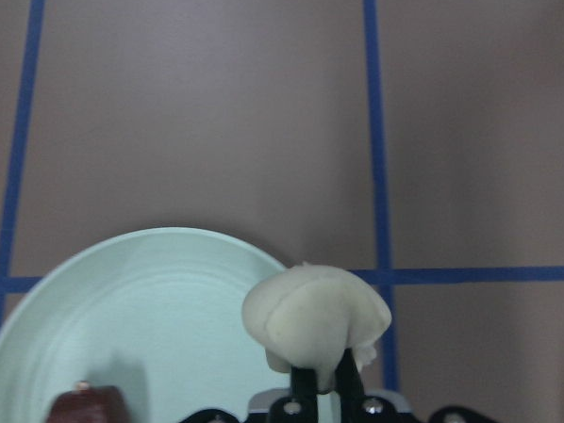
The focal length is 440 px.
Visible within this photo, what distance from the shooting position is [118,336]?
0.261 meters

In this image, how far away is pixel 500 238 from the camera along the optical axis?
0.931ft

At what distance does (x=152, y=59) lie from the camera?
30.3 cm

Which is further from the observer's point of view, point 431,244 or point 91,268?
point 431,244

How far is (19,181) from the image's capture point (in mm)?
283

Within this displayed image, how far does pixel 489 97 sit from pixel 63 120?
0.291 metres

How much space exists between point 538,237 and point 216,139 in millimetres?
222

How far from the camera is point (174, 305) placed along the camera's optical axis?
10.47 inches

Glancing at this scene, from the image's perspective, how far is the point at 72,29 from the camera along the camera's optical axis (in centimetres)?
30.6

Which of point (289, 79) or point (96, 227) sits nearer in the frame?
point (96, 227)

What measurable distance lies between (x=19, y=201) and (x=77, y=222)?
4.1cm

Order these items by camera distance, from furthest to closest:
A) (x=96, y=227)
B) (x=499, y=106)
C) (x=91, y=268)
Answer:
(x=499, y=106) → (x=96, y=227) → (x=91, y=268)

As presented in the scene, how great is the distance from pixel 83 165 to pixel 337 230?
0.171 m

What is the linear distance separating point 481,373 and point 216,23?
0.957 ft

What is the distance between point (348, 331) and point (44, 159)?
0.773ft

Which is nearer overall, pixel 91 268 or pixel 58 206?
pixel 91 268

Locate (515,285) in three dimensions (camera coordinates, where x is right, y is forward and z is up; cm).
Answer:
(15.0, 27.7, -4.8)

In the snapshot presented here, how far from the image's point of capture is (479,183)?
29.1 cm

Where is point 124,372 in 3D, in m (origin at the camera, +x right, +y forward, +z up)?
(-0.092, 0.257, -0.095)

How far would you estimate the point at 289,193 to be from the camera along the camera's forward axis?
286 mm

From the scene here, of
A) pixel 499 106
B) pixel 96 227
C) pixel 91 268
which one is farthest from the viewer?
pixel 499 106

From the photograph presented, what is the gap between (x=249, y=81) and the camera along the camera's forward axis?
30.2cm

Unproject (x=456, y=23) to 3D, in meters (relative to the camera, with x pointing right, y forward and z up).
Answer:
(0.126, 0.315, 0.137)
